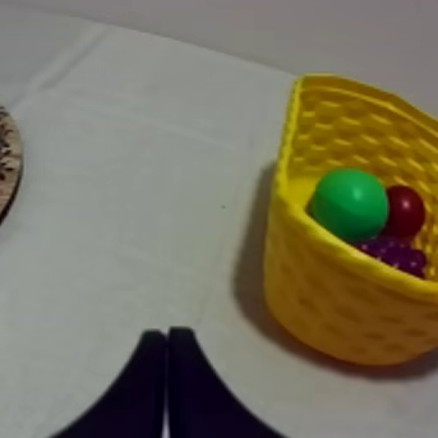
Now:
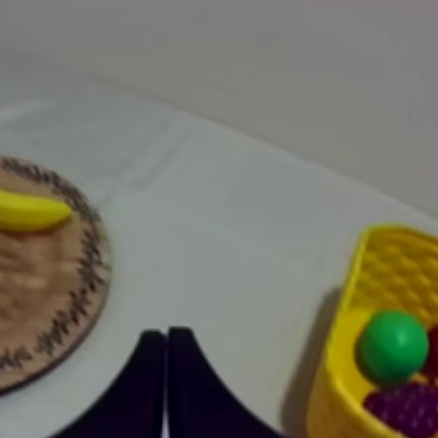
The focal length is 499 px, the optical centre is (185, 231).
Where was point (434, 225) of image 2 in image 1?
hidden
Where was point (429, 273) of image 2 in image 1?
[374, 132]
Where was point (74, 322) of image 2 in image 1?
out of view
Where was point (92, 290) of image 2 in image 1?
[1, 179]
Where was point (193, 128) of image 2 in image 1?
[103, 34]
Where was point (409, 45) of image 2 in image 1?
out of view
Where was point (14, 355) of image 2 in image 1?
out of view
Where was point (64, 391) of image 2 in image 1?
out of view
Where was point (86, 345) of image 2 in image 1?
out of view
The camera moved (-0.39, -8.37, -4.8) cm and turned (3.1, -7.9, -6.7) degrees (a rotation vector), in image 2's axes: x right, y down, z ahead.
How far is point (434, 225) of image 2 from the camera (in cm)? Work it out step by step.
Match in image 1: hidden, so can't triangulate
Depth by eye ≈ 60.7 cm
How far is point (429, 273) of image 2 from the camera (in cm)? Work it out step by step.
Match in image 1: (374, 132)
Lens distortion: too large to triangulate
Depth by eye ≈ 43.4 cm
